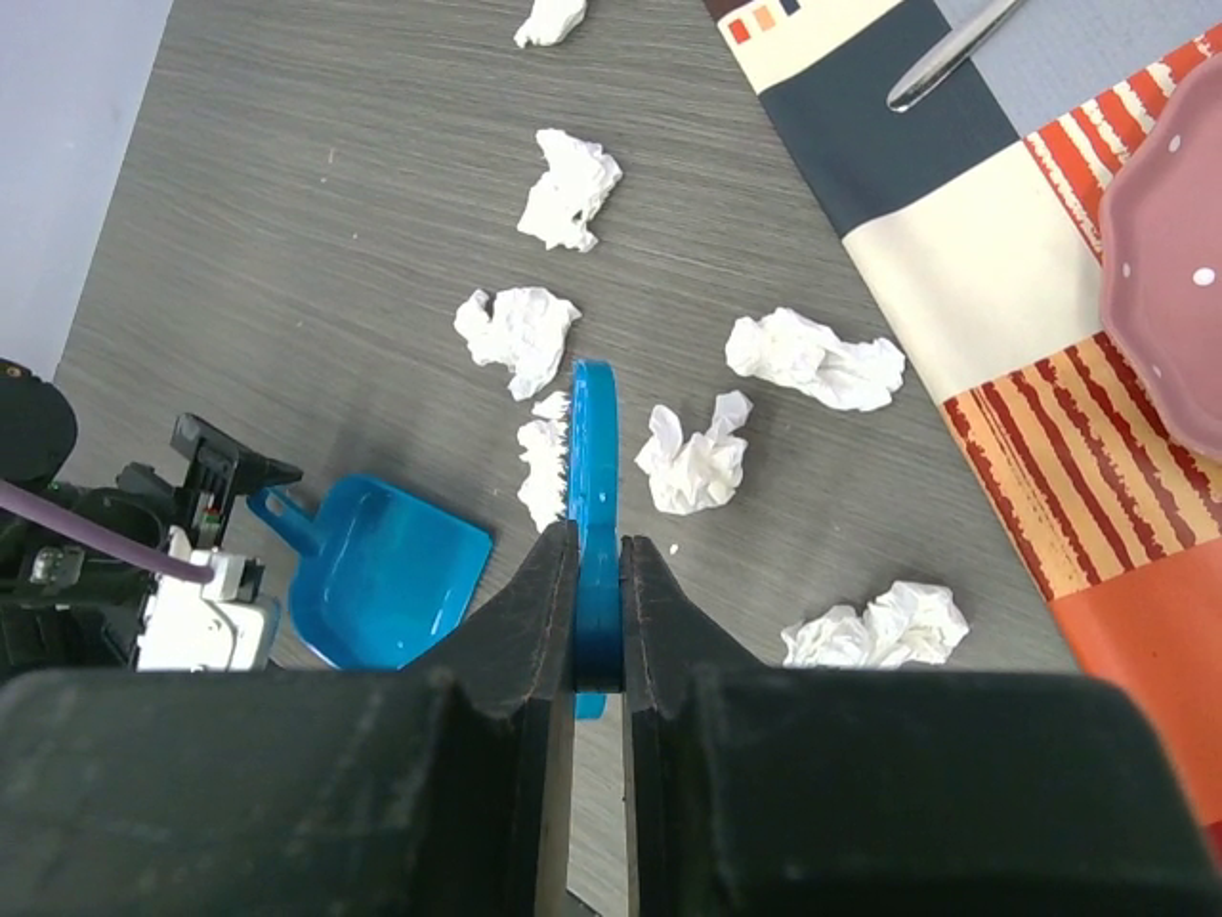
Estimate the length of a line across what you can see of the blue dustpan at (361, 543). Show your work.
True span ≈ 11.1 cm
Edges: (311, 648), (390, 485)
Apparent span = √((390 - 311)² + (648 - 485)²) = 181 px
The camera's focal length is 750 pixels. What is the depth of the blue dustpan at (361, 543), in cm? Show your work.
Distance = focal length × true span / apparent span = 750 × 11.1 / 181 = 46.0 cm
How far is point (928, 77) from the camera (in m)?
0.343
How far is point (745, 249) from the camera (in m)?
0.378
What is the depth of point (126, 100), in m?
0.629
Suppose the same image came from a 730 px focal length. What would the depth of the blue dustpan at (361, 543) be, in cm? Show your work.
Distance = focal length × true span / apparent span = 730 × 11.1 / 181 = 44.8 cm
